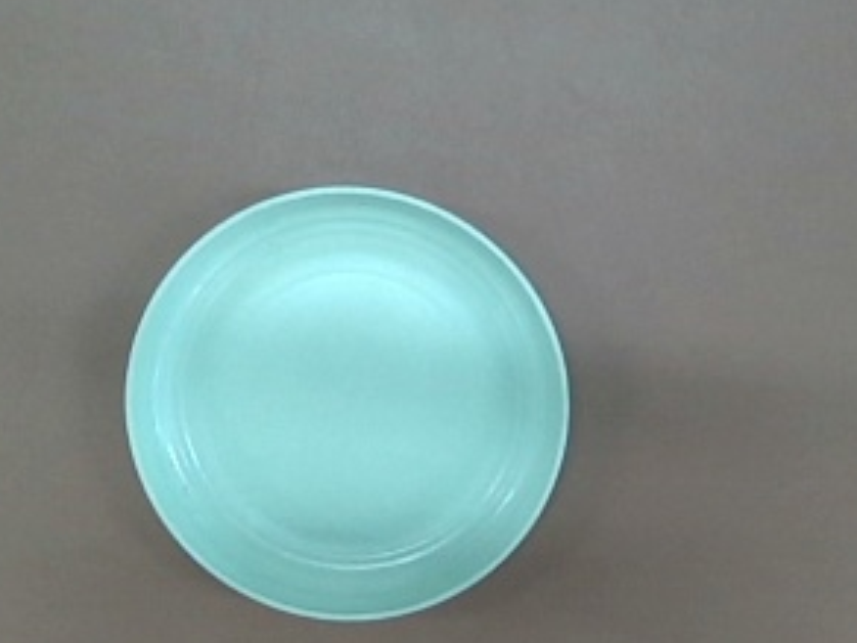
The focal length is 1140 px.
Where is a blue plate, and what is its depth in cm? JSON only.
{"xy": [344, 377], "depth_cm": 52.9}
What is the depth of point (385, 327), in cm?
52.4
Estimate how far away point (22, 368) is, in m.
0.53
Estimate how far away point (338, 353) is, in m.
0.53
